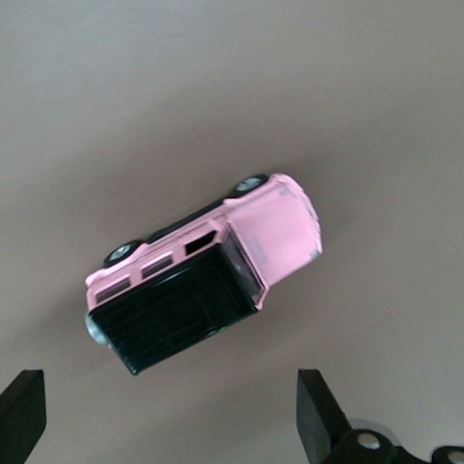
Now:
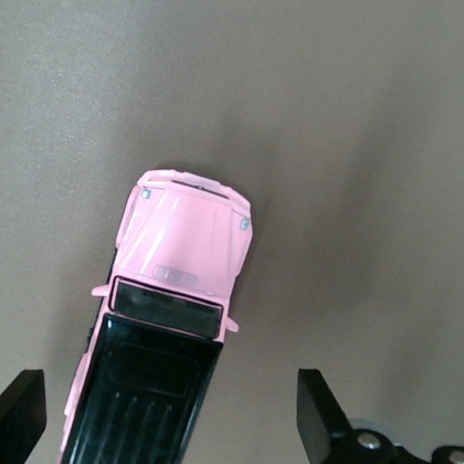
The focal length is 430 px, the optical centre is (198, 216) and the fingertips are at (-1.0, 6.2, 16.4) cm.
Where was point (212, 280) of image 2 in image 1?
[272, 269]
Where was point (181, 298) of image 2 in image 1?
[249, 266]
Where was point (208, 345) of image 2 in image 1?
[248, 305]
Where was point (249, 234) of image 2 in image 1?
[307, 260]
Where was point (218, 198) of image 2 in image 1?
[314, 227]
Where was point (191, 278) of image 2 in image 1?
[263, 259]
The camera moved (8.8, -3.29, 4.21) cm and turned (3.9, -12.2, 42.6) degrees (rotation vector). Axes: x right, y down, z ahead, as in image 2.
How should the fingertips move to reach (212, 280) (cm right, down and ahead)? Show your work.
In image 1: (272, 269)
Lens distortion: small
Without the rotation = (272, 269) rotated by (-3.9, 12.2, -42.6) degrees = (393, 198)
Shift in x = 393 − 212 = 181 px
Pixels from centre = 393 − 198 = 195 px
Depth = (focal length × move right − pixels from centre × move ahead) / shift = (430 × 8.8 − 195 × 4.21) / 181 = (3784 − 820.95) / 181 = 2963.05 / 181 = 16.4 cm
Right of the camera = (x − centre x) × depth / focal length = (212 − 198) × 16.4 / 430 = 0.5 cm
Down from the camera = (y − centre y) × depth / focal length = (280 − 216) × 16.4 / 430 = 2.4 cm
From the fingertips = (right, down, depth) − fingertips = (0.5, 2.4, 16.4) − (-1.0, 6.2, 16.4) = (1.5, -3.8, 0.0) cm
Between the fingers? no
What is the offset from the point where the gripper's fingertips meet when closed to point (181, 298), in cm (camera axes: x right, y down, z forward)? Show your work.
In image 1: (249, 266)
Lens distortion: small
Without the rotation = (249, 266) rotated by (-3.9, 12.2, -42.6) degrees = (371, 212)
Shift in x = 371 − 181 = 190 px
Pixels from centre = 371 − 198 = 173 px
Depth = (focal length × move right − pixels from centre × move ahead) / shift = (430 × 8.8 − 173 × 4.21) / 190 = (3784 − 728.33) / 190 = 3055.67 / 190 = 16.1 cm
Right of the camera = (x − centre x) × depth / focal length = (181 − 198) × 16.1 / 430 = -0.6 cm
Down from the camera = (y − centre y) × depth / focal length = (298 − 216) × 16.1 / 430 = 3.1 cm
From the fingertips = (right, down, depth) − fingertips = (-0.6, 3.1, 16.1) − (-1.0, 6.2, 16.4) = (0.4, -3.1, -0.3) cm
Between the fingers? no
